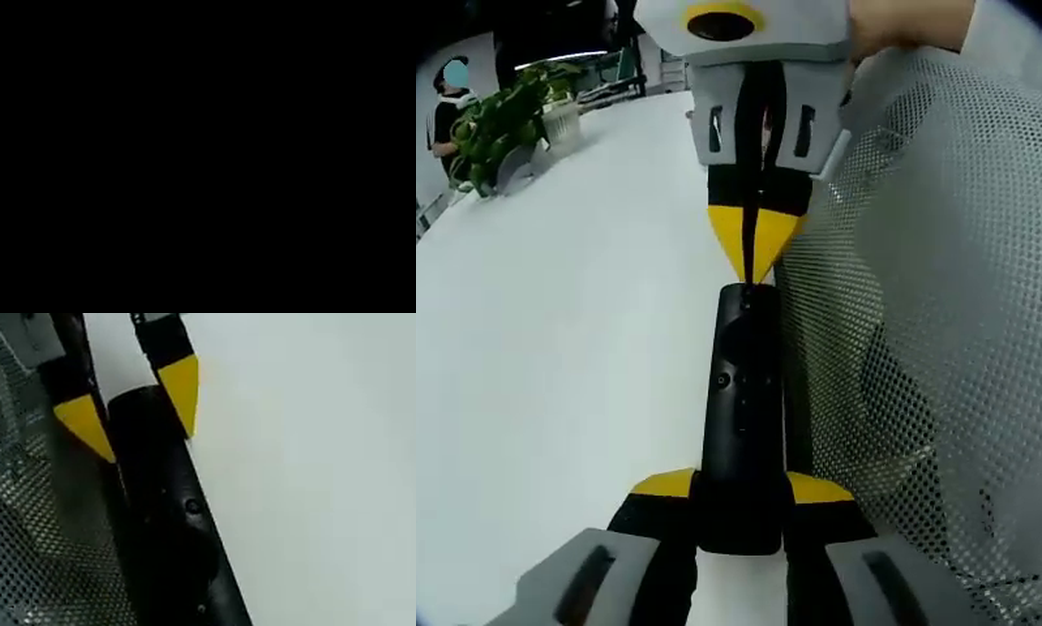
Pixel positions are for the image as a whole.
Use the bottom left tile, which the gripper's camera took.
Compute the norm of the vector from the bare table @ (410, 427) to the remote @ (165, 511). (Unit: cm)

About 16 cm

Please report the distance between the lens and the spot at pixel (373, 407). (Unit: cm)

About 19 cm

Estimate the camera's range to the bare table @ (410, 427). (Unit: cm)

About 18 cm

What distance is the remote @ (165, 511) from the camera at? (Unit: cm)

About 15 cm

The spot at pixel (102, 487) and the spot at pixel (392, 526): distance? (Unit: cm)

About 17 cm

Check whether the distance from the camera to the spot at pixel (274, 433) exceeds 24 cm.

No

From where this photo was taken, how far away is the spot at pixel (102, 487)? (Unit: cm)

About 18 cm

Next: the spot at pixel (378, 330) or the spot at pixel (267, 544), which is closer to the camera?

The spot at pixel (267, 544)

